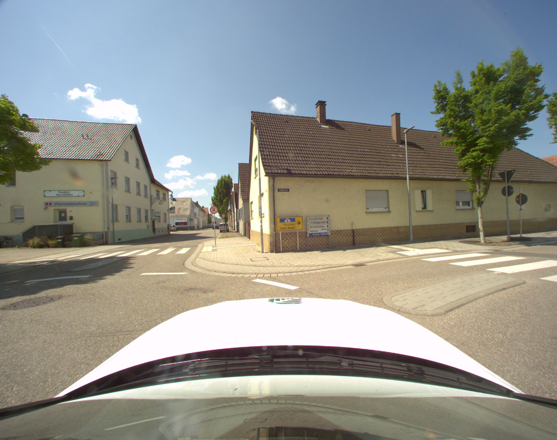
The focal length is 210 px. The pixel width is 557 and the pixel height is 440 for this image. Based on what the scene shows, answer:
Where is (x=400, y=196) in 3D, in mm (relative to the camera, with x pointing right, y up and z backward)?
(7139, 1342, -12573)

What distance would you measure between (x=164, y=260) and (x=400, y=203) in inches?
522

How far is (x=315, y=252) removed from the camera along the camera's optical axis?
388 inches

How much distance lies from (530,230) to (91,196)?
36.8 m

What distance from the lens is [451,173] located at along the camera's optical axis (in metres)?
13.9

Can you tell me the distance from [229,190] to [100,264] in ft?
91.9

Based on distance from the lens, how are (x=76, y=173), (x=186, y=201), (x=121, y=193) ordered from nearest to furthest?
(x=76, y=173) → (x=121, y=193) → (x=186, y=201)

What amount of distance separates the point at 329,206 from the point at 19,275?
12.9 metres

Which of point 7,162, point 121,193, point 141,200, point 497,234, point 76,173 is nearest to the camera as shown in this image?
point 7,162

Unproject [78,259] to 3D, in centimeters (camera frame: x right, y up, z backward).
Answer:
(-1114, -218, -1137)

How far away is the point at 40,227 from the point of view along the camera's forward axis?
17.2 m

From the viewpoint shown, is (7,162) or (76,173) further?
(76,173)

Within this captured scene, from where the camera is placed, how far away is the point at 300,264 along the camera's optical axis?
298 inches

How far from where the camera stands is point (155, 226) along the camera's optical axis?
3180 cm

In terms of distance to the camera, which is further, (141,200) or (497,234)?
(141,200)

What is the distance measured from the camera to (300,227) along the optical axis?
10.4 metres

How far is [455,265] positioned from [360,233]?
17.6 feet

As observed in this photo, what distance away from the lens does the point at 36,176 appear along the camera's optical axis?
60.5 feet

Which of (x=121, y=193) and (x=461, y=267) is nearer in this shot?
(x=461, y=267)

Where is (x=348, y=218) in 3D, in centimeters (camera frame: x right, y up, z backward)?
(365, 1, -1153)

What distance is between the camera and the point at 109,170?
813 inches

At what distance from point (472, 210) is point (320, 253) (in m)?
12.2

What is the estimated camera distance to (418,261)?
24.3ft
